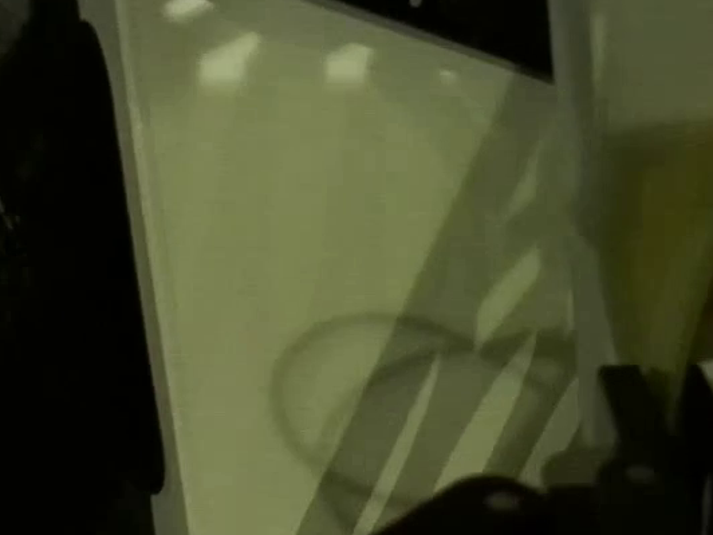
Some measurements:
Input: Along the viewing direction, how far away is the point at (647, 429)?
Output: About 13.6 cm.
Input: From the camera, how far is the point at (660, 428)?
Output: About 13.6 cm.
Input: If I'm looking through this camera, how far away is the point at (126, 125)?
Output: About 50.4 cm.
Input: How much distance separates the camera from the point at (146, 286)?
Output: About 51.1 cm.
Input: Judging from the image, how far is the point at (660, 428) from the point at (259, 311)?
Output: About 39.5 cm.
Input: What's the depth to the point at (259, 311)?
Output: About 52.1 cm.
